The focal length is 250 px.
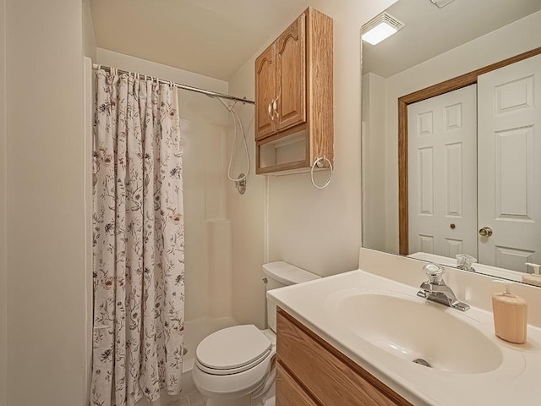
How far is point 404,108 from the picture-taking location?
100cm

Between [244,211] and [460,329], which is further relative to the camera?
[244,211]

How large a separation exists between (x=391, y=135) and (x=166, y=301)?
4.99 ft

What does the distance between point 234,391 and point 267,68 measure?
5.50ft

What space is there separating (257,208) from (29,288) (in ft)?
4.31

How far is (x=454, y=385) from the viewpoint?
1.48ft

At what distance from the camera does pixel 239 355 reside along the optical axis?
125cm

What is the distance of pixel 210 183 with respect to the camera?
2.34 metres

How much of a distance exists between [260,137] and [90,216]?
990mm

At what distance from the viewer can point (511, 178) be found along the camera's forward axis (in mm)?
723

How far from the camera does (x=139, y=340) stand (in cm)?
144

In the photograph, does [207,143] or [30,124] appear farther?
[207,143]

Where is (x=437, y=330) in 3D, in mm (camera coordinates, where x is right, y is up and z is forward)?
(505, -385, 747)

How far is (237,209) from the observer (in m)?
2.23

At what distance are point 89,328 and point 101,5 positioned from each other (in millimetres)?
1752

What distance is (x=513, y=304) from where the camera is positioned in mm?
590

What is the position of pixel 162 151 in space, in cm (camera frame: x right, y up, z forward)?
(-66, 31, 151)

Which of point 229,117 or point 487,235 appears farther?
point 229,117

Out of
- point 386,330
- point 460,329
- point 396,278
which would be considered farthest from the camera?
point 396,278

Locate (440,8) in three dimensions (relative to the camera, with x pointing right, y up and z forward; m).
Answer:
(0.61, 0.69, 0.88)

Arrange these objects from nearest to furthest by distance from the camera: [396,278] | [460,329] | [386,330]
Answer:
1. [460,329]
2. [386,330]
3. [396,278]

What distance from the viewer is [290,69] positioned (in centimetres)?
123

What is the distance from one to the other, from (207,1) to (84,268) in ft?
4.97
